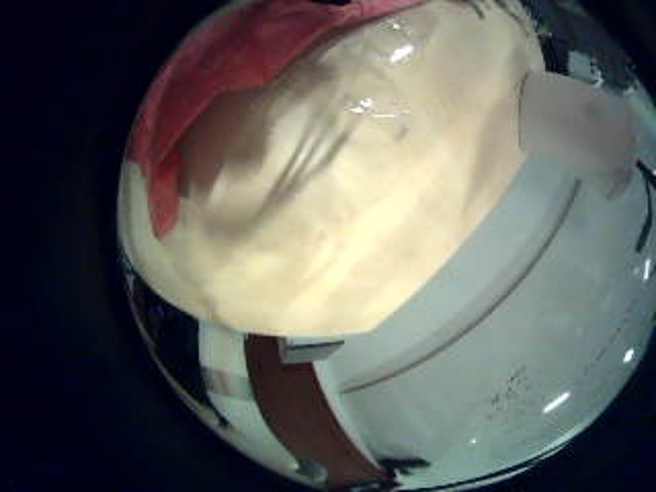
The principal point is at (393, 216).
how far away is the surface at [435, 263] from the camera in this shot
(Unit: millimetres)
Approximately 284 mm.
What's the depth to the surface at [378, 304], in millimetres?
267 mm from the camera.
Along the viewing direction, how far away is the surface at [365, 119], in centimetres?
The surface at [365, 119] sits about 9.8 cm away.
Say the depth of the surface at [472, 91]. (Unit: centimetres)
About 12.0 cm from the camera.
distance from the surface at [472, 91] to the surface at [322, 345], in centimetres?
Straight line: 124.4 cm.
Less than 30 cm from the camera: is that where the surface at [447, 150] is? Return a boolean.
true
